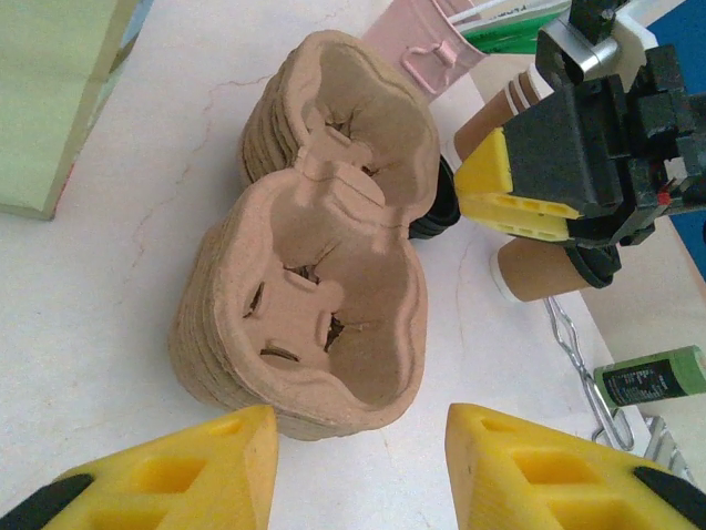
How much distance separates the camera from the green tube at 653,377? about 19 inches
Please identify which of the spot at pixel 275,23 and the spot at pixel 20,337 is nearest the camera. the spot at pixel 20,337
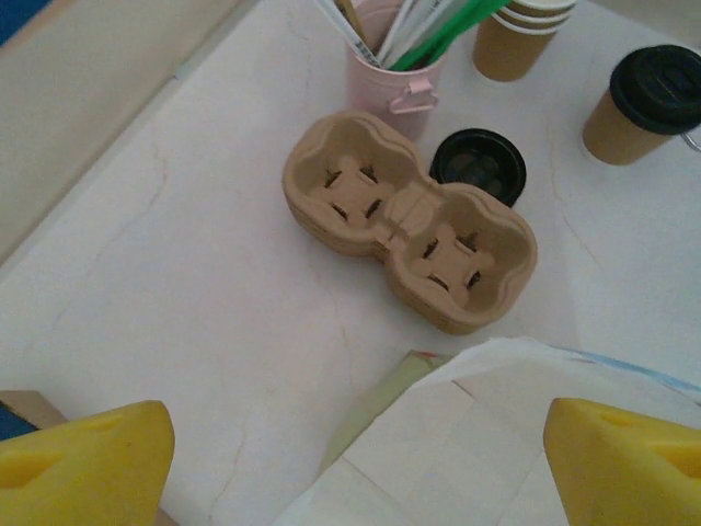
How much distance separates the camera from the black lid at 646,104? about 14 inches
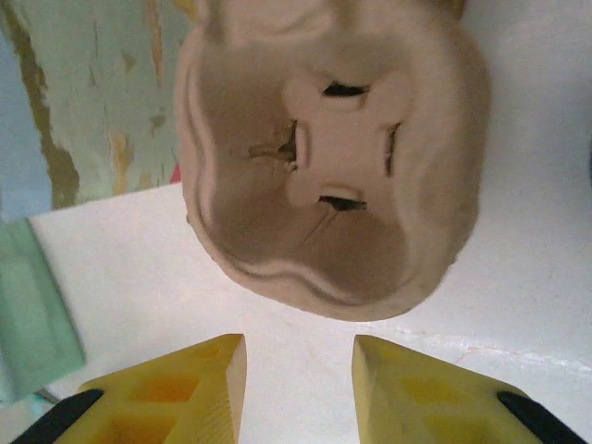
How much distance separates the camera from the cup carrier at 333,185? about 6 inches
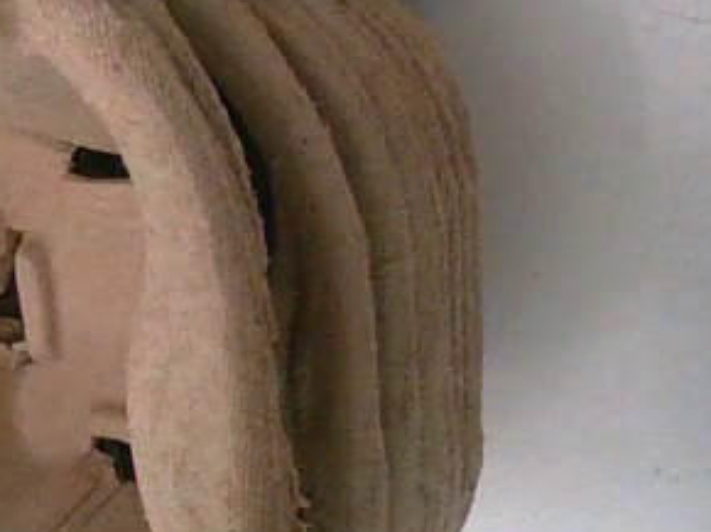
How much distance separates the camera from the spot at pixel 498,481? about 7 inches
